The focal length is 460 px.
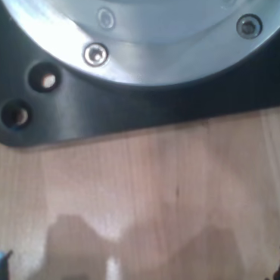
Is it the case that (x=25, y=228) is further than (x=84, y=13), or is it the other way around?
(x=25, y=228)

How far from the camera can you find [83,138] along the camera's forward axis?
0.563ft

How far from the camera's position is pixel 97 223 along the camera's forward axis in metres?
0.17

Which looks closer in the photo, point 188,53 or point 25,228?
point 188,53

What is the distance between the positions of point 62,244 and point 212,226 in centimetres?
5.6

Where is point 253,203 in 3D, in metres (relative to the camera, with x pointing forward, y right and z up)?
(0.166, 0.041, -0.023)

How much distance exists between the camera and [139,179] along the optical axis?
172 millimetres

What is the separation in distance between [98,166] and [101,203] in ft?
0.05

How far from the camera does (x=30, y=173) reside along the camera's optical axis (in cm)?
17.7

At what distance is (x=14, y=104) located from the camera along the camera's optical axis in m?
0.18

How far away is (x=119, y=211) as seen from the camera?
0.564 ft

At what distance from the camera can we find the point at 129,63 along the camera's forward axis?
6.12 inches

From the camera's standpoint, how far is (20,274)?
17.4cm

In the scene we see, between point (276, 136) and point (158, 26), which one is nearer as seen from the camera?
point (158, 26)

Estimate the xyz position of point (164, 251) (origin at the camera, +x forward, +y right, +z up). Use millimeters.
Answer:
(169, 9, -41)

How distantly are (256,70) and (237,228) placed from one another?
57 millimetres

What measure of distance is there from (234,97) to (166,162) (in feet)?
0.11

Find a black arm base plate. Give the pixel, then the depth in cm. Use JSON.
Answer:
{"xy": [161, 107], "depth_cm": 15.7}
